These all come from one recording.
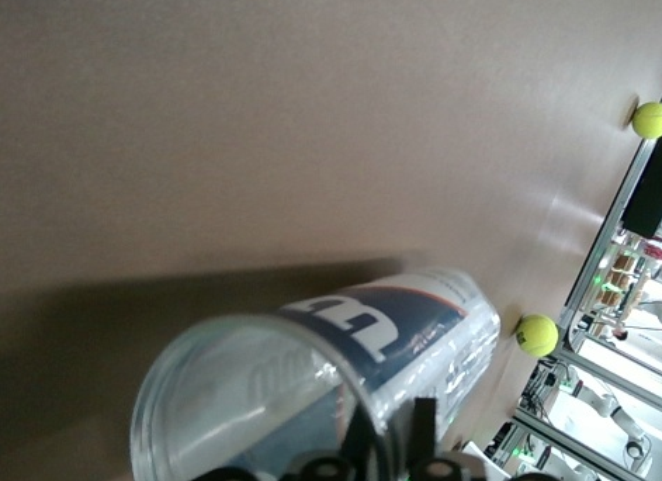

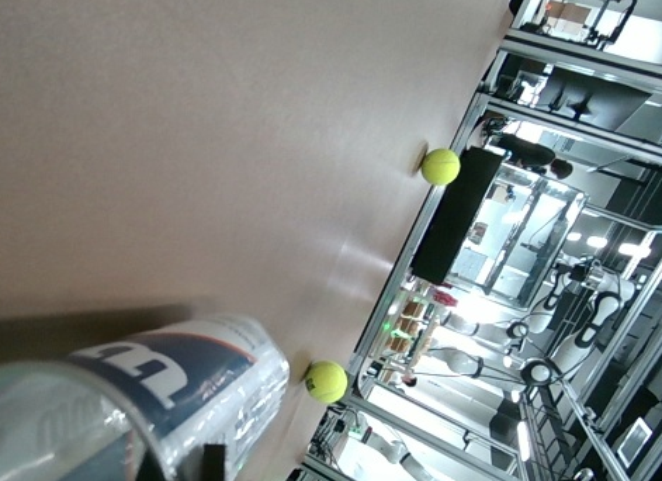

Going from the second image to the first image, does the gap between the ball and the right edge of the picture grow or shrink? shrink
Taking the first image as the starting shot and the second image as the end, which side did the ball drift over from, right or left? right
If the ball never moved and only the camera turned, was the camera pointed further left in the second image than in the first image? no
